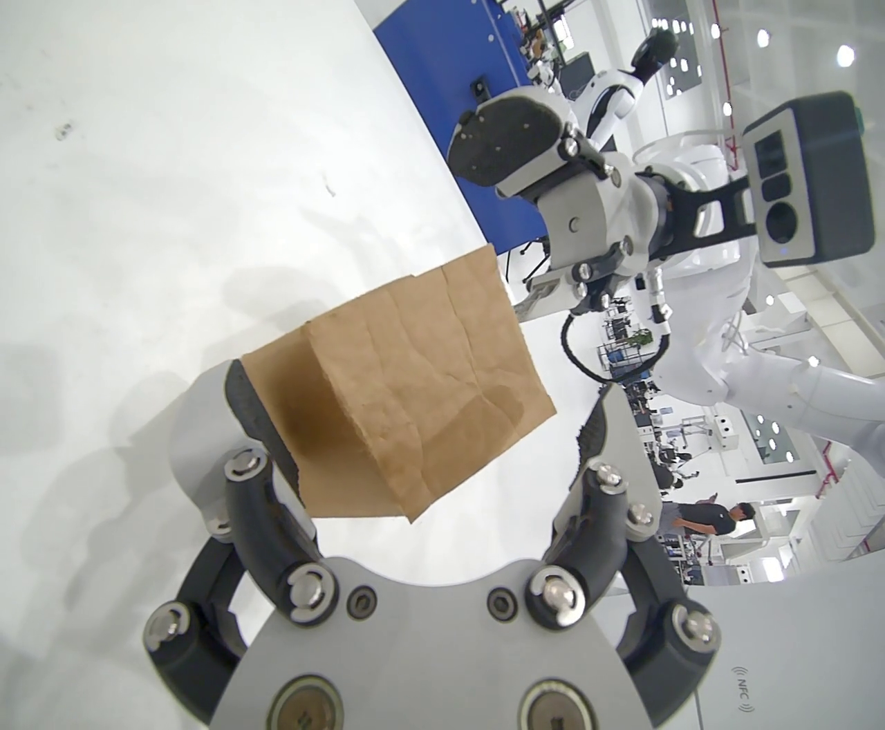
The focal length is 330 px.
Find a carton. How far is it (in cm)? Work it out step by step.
Pixel: (415, 388)
Edges: (362, 295), (450, 491)
Apparent size = sqrt((450 - 362)^2 + (491 - 295)^2) = 215 px
Actual size: about 8.0 cm
Depth = focal length * actual size / apparent size = 330 * 8.0 / 215 = 12.3 cm
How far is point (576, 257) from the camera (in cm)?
19.5
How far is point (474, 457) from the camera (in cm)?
13.4
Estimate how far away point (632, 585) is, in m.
0.074
